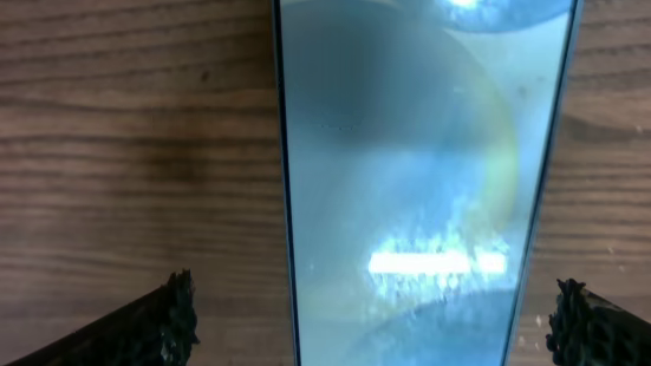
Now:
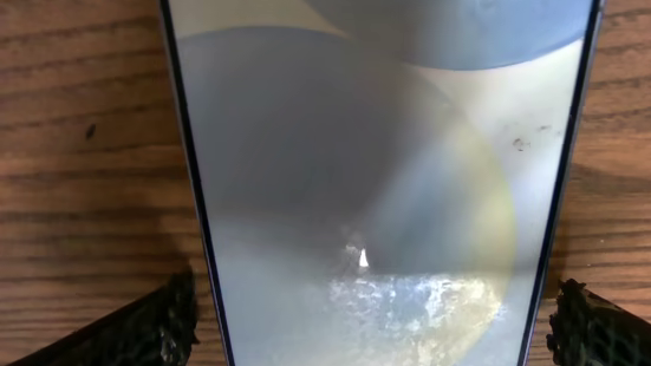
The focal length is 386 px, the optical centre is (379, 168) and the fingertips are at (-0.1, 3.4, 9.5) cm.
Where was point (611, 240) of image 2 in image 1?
[595, 181]
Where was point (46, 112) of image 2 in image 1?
[176, 61]
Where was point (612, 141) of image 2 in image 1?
[596, 97]
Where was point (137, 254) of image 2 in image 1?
[224, 177]
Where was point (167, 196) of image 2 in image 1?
[253, 129]
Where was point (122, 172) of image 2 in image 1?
[223, 109]
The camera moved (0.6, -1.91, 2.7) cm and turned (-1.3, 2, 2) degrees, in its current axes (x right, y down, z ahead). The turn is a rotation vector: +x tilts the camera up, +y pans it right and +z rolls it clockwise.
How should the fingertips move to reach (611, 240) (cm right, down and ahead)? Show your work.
In image 1: (595, 181)
Lens distortion: small
Corrected for the turn = (595, 181) rotated by (1.3, -2, -2) degrees = (578, 165)
Disparity in y = 165 - 240 = -75 px
Pixels from centre = 165 - 168 = -3 px
Depth = (focal length * move down - pixels from centre * move ahead) / disparity = (386 * (-1.91) - (-3) * 2.7) / (-75) = (-737.26 - (-8.1)) / (-75) = -729.16 / (-75) = 9.7 cm
Right of the camera = (x - centre x) * depth / focal length = (611 - 379) * 9.7 / 386 = 5.8 cm
Down from the camera = (y - centre y) * depth / focal length = (240 - 168) * 9.7 / 386 = 1.8 cm
From the fingertips = (right, down, depth) - fingertips = (5.8, 1.8, 9.7) - (-0.1, 3.4, 9.5) = (5.9, -1.6, 0.2) cm
If I closed now, would that point be between the fingertips? no
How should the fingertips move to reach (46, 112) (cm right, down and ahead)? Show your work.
In image 1: (176, 61)
Lens distortion: small
Corrected for the turn = (176, 61) rotated by (1.3, -2, -2) degrees = (153, 57)
Disparity in x = 153 - 46 = 107 px
Pixels from centre = 153 - 379 = -226 px
Depth = (focal length * move right - pixels from centre * move ahead) / disparity = (386 * 0.6 - (-226) * 2.7) / 107 = (231.6 - (-610.2)) / 107 = 841.8 / 107 = 7.9 cm
Right of the camera = (x - centre x) * depth / focal length = (46 - 379) * 7.9 / 386 = -6.8 cm
Down from the camera = (y - centre y) * depth / focal length = (112 - 168) * 7.9 / 386 = -1.1 cm
From the fingertips = (right, down, depth) - fingertips = (-6.8, -1.1, 7.9) - (-0.1, 3.4, 9.5) = (-6.7, -4.5, -1.6) cm
If I closed now, would that point be between the fingertips? no
